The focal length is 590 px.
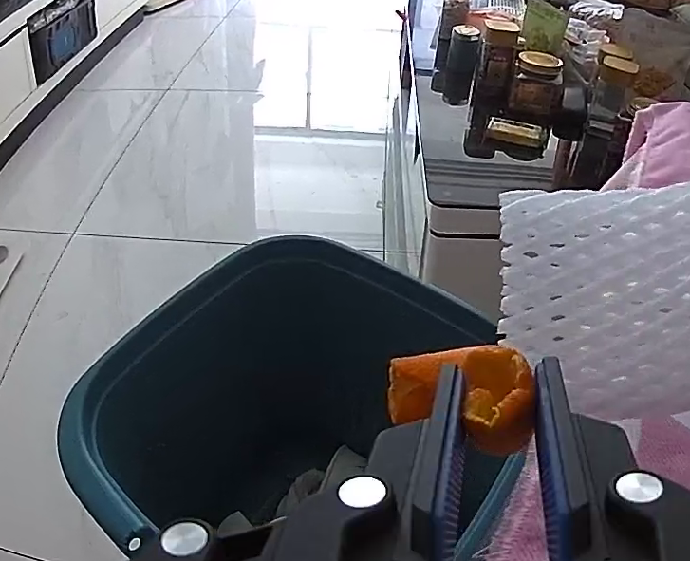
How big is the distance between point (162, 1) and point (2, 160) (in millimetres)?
1414

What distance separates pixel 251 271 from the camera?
32.7 centimetres

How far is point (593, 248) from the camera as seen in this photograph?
0.162 metres

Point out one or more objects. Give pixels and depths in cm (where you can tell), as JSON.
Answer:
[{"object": "white foam fruit-net sleeve", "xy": [669, 289]}, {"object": "dark teal plastic bin", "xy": [186, 375], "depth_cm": 31.0}]

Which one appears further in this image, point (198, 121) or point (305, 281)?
point (198, 121)

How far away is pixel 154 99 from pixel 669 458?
201.9 centimetres

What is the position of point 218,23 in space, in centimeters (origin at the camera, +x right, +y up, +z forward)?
(-63.4, 114.5, 246.8)

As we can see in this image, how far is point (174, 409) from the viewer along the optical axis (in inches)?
12.10

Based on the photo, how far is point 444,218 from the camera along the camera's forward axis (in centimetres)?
82.1

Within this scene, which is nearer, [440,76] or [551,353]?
[551,353]

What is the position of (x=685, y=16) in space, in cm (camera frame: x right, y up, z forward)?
(126.6, 101.9, 178.6)

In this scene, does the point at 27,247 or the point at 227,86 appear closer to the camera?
the point at 27,247

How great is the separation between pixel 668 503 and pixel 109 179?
1.670 metres

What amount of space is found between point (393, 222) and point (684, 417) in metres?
1.284

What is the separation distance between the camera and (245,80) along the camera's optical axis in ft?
6.659

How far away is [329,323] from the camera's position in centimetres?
33.8

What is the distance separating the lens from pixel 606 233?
162 mm

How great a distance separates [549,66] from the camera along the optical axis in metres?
0.948
